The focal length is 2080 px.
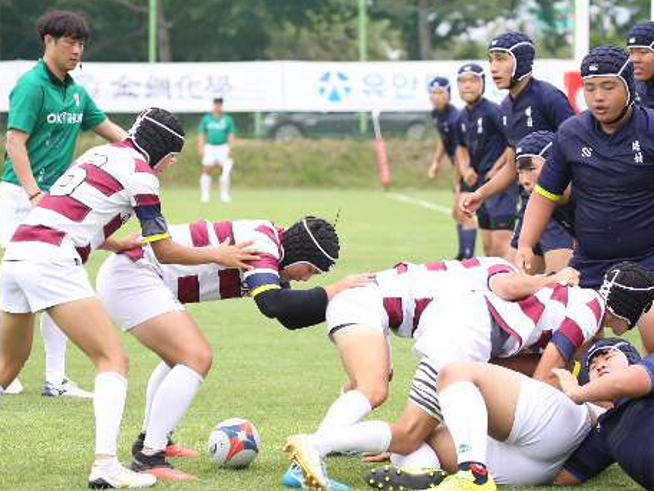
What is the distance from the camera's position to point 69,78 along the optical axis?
12423mm

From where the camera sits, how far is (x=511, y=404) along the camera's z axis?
8246 mm

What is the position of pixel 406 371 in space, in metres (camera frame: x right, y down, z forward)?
(0.53, 0.84, 13.94)

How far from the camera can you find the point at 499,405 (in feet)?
27.1

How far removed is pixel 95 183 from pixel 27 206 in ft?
13.0

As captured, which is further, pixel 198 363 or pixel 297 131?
pixel 297 131

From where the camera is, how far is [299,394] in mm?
12354

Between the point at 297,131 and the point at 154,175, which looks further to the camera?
the point at 297,131

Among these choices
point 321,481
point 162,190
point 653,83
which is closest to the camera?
point 321,481

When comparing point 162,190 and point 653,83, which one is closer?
point 653,83

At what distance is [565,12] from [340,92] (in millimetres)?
12131

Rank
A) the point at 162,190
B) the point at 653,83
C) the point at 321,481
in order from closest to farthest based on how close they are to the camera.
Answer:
the point at 321,481 → the point at 653,83 → the point at 162,190

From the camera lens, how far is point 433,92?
24.6m

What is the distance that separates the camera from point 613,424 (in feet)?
27.7

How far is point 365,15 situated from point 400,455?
50.7 meters

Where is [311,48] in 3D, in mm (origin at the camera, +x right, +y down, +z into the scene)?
(-454, -5936, 62739)

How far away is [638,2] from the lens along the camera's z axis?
202 ft

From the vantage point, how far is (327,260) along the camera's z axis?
9.46 m

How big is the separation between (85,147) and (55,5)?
8187 mm

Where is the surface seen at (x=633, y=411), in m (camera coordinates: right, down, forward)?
(1.21, 0.66, 8.25)

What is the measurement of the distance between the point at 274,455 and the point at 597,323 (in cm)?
185

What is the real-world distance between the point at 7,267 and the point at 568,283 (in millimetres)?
2500

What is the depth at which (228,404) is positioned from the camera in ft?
38.7
